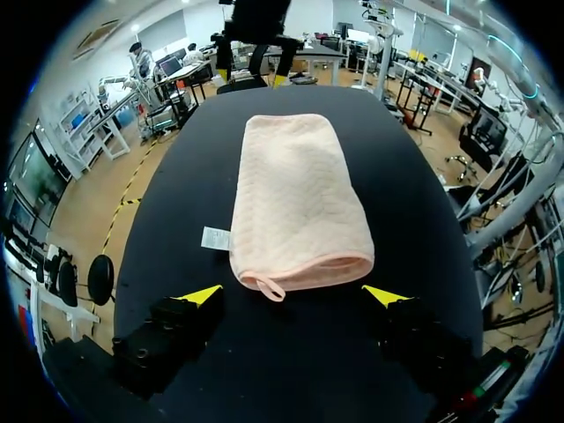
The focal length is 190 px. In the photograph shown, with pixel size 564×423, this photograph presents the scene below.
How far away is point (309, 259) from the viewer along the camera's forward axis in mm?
195

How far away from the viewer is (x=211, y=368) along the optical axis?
0.167 metres

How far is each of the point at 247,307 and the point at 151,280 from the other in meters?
0.169

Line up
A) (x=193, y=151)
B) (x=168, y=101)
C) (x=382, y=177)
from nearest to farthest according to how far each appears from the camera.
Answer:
(x=382, y=177)
(x=193, y=151)
(x=168, y=101)

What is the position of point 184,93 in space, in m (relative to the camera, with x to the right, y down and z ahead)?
(-1.346, -1.601, 1.728)

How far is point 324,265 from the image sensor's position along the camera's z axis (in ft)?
0.652

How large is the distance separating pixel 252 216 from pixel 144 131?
263.6cm

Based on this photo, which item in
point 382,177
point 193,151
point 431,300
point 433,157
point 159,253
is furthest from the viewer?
point 433,157

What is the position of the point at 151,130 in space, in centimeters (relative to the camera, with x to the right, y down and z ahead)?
(-177.6, -112.4, 171.9)

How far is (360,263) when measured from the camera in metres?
0.197

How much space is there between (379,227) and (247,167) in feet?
0.756

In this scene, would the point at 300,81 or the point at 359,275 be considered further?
the point at 300,81

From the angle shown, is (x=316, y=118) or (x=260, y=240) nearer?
(x=260, y=240)

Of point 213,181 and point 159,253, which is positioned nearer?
point 159,253

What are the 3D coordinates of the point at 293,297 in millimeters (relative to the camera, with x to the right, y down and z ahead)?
(6, 100, 220)

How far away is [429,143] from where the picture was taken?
5.003 ft

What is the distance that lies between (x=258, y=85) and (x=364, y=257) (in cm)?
176.7

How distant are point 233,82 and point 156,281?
1.958 meters

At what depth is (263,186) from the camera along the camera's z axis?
0.882 ft

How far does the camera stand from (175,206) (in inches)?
11.84

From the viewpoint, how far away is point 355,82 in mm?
2336

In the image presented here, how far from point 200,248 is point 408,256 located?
12.41 inches

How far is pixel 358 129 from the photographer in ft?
1.330
